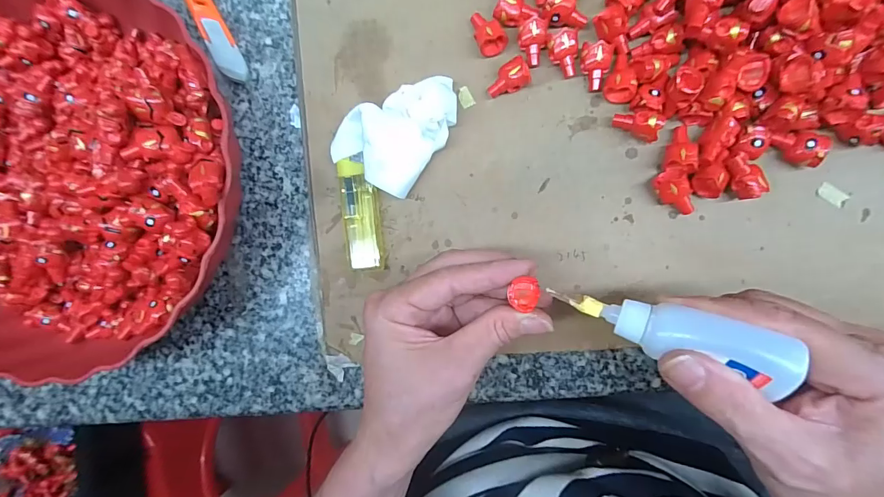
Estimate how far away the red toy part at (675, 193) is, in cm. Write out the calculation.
Endpoints: (679, 167), (679, 213)
True span ~ 2.6 cm
Span in pixels = 213 - 167 = 46 px
Focal length ~ 420 px
Depth = focal length * true span / span in pixels = 420 * 2.6 / 46 = 23.7 cm
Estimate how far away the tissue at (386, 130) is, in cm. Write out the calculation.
Endpoints: (445, 76), (378, 189)
True span ~ 7.8 cm
Span in pixels = sqrt((445 - 378)**2 + (189 - 76)**2) = 131 px
Depth = focal length * true span / span in pixels = 420 * 7.8 / 131 = 25.0 cm
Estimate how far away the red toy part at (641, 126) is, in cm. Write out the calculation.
Endpoints: (614, 115), (658, 136)
True span ~ 2.8 cm
Span in pixels = sqrt((658 - 614)**2 + (136 - 115)**2) = 49 px
Depth = focal length * true span / span in pixels = 420 * 2.8 / 49 = 24.0 cm
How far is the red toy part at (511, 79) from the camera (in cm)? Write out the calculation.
Endpoints: (487, 91), (529, 69)
True span ~ 2.9 cm
Span in pixels = sqrt((529 - 487)**2 + (91 - 69)**2) = 47 px
Depth = focal length * true span / span in pixels = 420 * 2.9 / 47 = 25.9 cm
